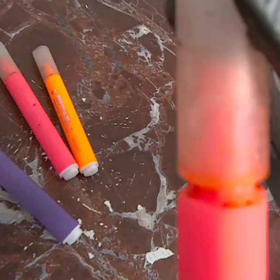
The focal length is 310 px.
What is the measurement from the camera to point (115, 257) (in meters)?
0.262

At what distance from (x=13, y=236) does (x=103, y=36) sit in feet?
0.840

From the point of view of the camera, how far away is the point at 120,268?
0.260 metres

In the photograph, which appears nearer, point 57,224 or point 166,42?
point 57,224

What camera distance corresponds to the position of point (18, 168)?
25.5 cm

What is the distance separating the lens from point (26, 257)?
0.782 ft

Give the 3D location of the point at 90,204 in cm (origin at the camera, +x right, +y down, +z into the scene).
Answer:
(-3.6, 4.8, 27.8)

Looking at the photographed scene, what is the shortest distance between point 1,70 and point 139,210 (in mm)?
164

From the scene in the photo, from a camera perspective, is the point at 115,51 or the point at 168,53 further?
the point at 168,53

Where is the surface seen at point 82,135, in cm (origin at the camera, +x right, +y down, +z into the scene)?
(-4.6, -0.5, 29.5)

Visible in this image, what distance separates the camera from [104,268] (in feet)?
0.835

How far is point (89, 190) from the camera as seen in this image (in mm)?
285

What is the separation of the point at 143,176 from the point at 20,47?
0.170 meters

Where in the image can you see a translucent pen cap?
(216, 71)

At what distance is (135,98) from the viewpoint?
377 millimetres

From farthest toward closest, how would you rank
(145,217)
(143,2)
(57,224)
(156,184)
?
(143,2) → (156,184) → (145,217) → (57,224)

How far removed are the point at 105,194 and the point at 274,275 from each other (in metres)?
0.199

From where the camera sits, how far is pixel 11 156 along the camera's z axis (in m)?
0.272
